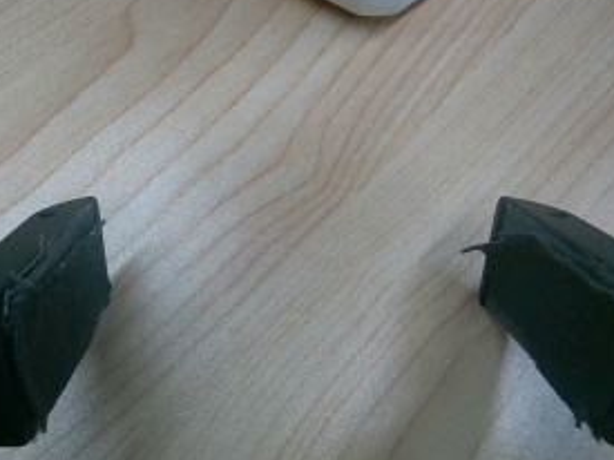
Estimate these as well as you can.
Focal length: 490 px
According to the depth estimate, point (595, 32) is 0.15 metres from the camera.
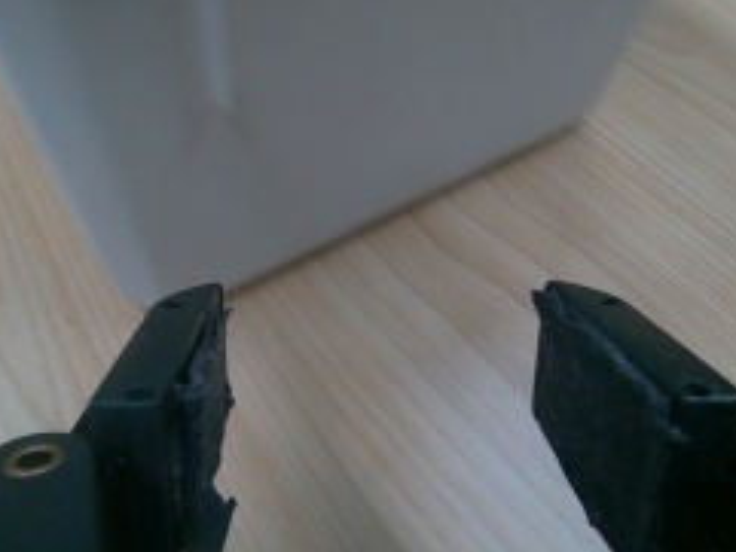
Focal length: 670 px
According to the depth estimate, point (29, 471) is 0.06 metres from the camera.
